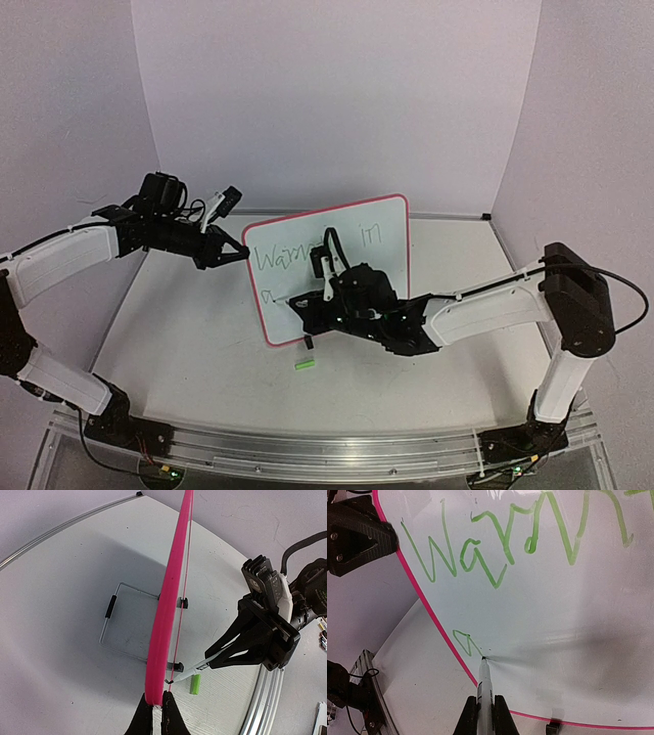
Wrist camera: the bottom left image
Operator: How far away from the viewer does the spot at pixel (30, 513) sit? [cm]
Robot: Seen from the camera, the spot at pixel (30, 513) lies at a depth of 34.6 centimeters.
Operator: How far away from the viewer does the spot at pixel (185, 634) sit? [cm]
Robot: Seen from the camera, the spot at pixel (185, 634) lies at a depth of 38.6 centimeters.
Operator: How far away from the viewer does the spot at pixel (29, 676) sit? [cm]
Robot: Seen from the camera, the spot at pixel (29, 676) lies at a depth of 24.3 centimeters.
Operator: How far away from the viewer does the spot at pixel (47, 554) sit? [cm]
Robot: Seen from the camera, the spot at pixel (47, 554) lies at a depth of 38.6 centimeters.
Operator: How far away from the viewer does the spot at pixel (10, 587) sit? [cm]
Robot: Seen from the camera, the spot at pixel (10, 587) lies at a depth of 30.8 centimeters.
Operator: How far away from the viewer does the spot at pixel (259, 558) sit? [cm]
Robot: Seen from the camera, the spot at pixel (259, 558) lies at a depth of 14.7 centimeters.
